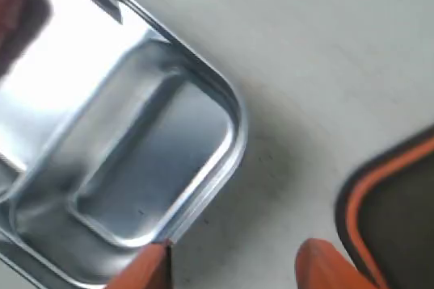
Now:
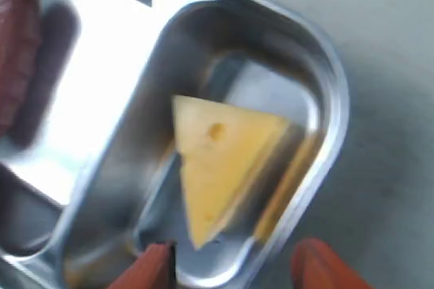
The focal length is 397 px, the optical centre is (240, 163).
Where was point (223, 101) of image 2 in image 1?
[164, 106]
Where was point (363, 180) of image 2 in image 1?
[256, 184]
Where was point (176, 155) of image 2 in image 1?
[119, 143]
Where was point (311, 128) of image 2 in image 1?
[226, 141]
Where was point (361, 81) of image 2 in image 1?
[267, 114]
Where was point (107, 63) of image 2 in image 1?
[72, 55]
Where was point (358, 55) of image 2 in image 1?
[268, 95]
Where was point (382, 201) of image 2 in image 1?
[267, 201]
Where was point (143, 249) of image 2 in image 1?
[78, 211]
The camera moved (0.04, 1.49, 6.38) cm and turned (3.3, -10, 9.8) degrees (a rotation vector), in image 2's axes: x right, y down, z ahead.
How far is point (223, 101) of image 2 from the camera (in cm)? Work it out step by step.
Same point in image 1: (164, 106)
Lens distortion: small
Corrected for the turn = (164, 106) rotated by (-3.3, 10, -9.8) degrees = (228, 138)
Shift in y = 138 - 101 = 37 px
Pixels from centre = 138 - 163 = -25 px
Depth = (focal length · move down - pixels from centre · move ahead) / shift = (397 · 1.49 - (-25) · 6.38) / 37 = (591.53 - (-159.5)) / 37 = 751.03 / 37 = 20.3 cm
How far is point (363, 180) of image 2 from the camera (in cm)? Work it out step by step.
Same point in image 1: (256, 184)
Lens distortion: small
Corrected for the turn = (256, 184) rotated by (-3.3, 10, -9.8) degrees = (332, 199)
Shift in x = 332 - 363 = -31 px
Pixels from centre = 332 - 240 = 92 px
Depth = (focal length · move right - pixels from centre · move ahead) / shift = (397 · 0.04 - 92 · 6.38) / (-31) = (15.88 - 586.96) / (-31) = -571.08 / (-31) = 18.4 cm
